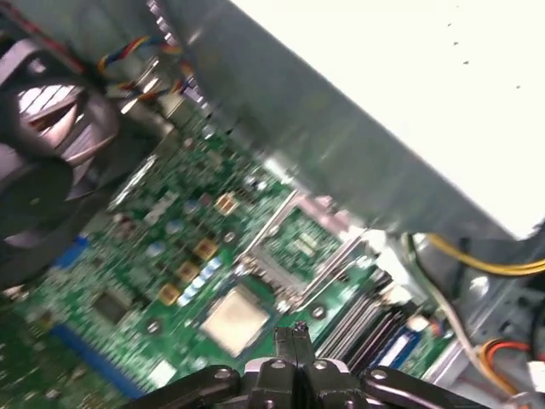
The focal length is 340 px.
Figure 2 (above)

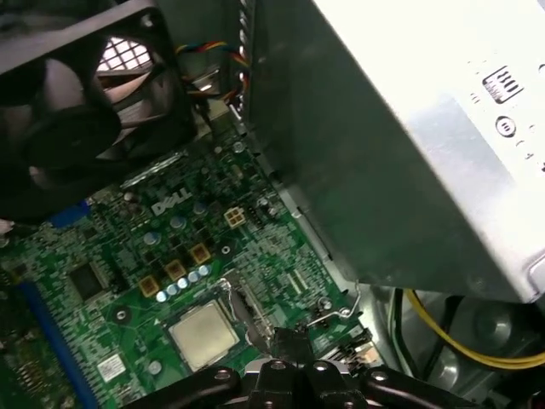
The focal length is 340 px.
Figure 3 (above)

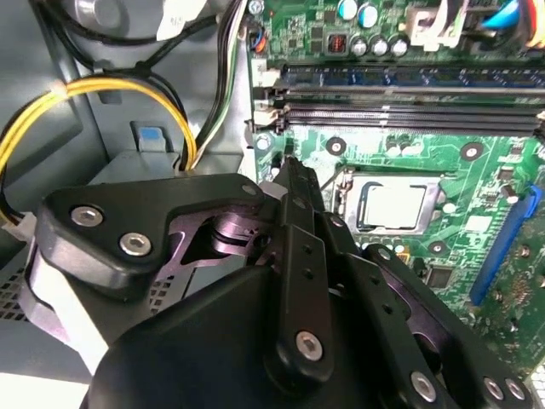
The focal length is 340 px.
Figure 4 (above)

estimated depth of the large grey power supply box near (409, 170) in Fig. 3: 4 inches
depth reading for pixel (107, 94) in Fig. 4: 8 inches
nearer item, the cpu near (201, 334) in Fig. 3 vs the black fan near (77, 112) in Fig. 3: The black fan
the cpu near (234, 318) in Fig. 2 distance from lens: 8 inches
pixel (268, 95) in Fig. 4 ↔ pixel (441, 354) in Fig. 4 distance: 5 inches
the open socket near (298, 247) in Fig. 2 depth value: 9 inches
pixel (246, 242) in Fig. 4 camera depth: 5 inches
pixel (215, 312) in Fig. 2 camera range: 8 inches
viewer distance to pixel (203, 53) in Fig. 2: 5 inches
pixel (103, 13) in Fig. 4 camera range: 7 inches
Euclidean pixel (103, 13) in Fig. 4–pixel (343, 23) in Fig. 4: 5 inches
